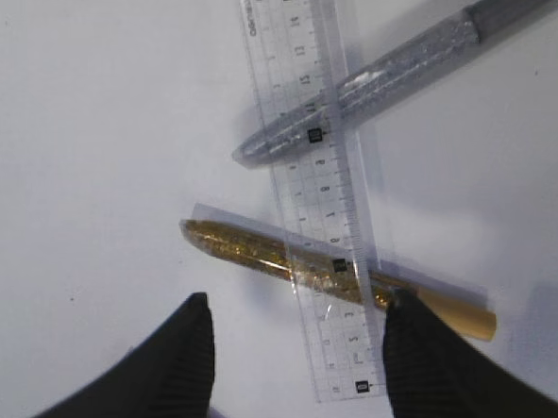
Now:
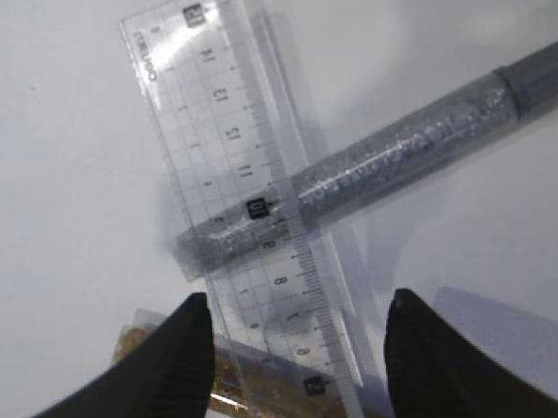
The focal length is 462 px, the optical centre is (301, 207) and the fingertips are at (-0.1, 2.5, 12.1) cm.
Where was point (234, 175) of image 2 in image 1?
[297, 81]
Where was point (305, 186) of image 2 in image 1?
[344, 91]
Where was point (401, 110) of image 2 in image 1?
[408, 34]
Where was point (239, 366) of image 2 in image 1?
[288, 248]
